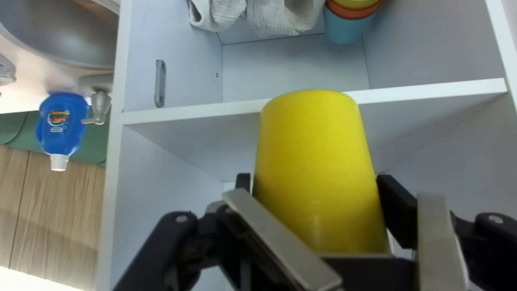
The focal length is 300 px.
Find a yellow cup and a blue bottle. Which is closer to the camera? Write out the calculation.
Yellow cup: pixel (315, 185), depth ≈ 13.2 cm
Blue bottle: pixel (63, 108), depth ≈ 47.9 cm
Depths: 13.2 < 47.9
Closer: yellow cup
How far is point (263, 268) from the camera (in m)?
0.093
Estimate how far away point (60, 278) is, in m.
2.563
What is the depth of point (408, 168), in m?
0.329
